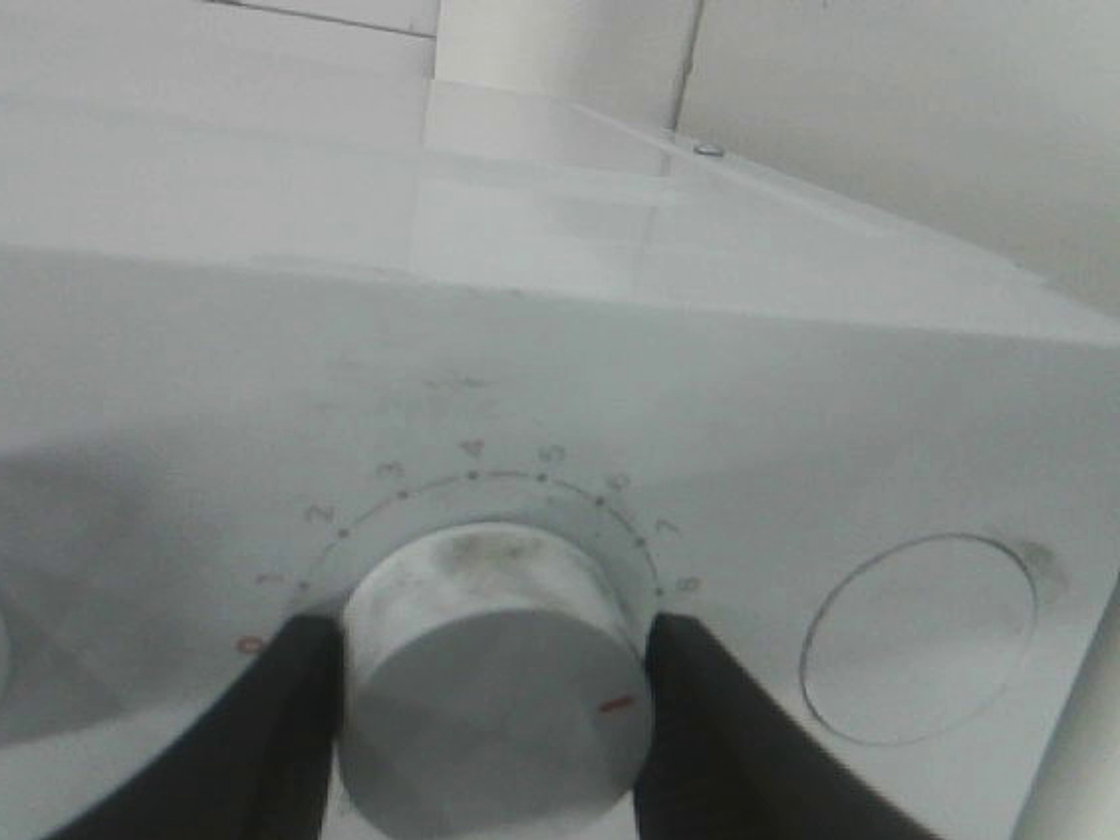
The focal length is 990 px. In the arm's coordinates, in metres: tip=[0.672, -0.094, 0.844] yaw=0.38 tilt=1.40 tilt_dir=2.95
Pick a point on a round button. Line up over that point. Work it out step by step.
Round button: pixel (922, 638)
Spot straight below the gripper: (832, 695)
Error right in the image ~ 0.003 m
Error up in the image ~ 0.007 m
Image right, in the arm's axes = (cos(yaw), sin(yaw)) = (cos(0.38), sin(0.38)) = (0.929, 0.371)
Image up, in the arm's axes = (-sin(yaw), cos(yaw)) = (-0.371, 0.929)
Move = error right * image right + error up * image up = 0.003 * (0.929, 0.371) + 0.007 * (-0.371, 0.929) = (0.000, 0.008) m
New position = tip + move = (0.672, -0.094) + (0.000, 0.008) = (0.672, -0.086) m
Length of the move = sqrt(0.000**2 + 0.008**2) = 0.008 m
Already lined up (within 0.02 m)? 0.008 < 0.02, so yes
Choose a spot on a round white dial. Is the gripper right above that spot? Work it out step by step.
Round white dial: pixel (487, 705)
Spot straight below the gripper: (832, 695)
Error right in the image ~ 0.016 m, after correcting for the viewing angle (in raw pixels, the point is left of the landing spot)
Error up in the image ~ 0.000 m
Image right, in the arm's axes = (cos(yaw), sin(yaw)) = (cos(0.38), sin(0.38)) = (0.929, 0.371)
Image up, in the arm's axes = (-sin(yaw), cos(yaw)) = (-0.371, 0.929)
Move = error right * image right + error up * image up = 0.016 * (0.929, 0.371) + 0.000 * (-0.371, 0.929) = (0.015, 0.006) m
New position = tip + move = (0.672, -0.094) + (0.015, 0.006) = (0.687, -0.088) m
Length of the move = sqrt(0.015**2 + 0.006**2) = 0.016 m
Lined up (within 0.02 m)? 0.016 < 0.02, so yes
